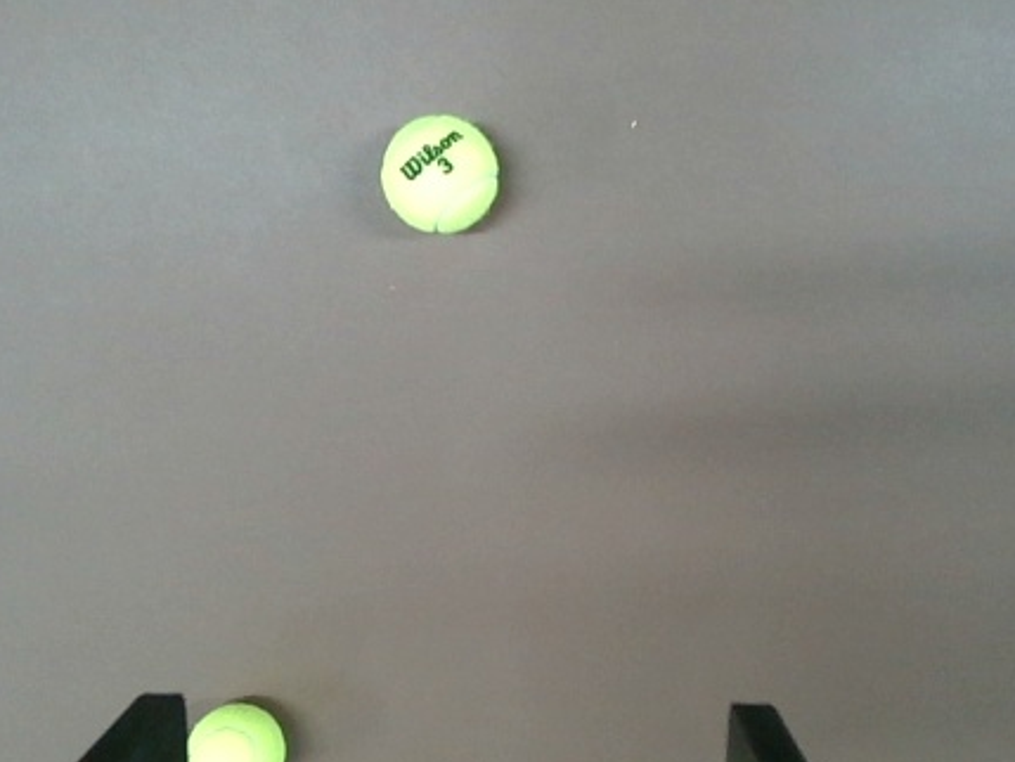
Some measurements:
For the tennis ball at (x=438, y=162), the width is 6.6 centimetres.
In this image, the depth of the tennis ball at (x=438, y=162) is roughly 51.8 centimetres.
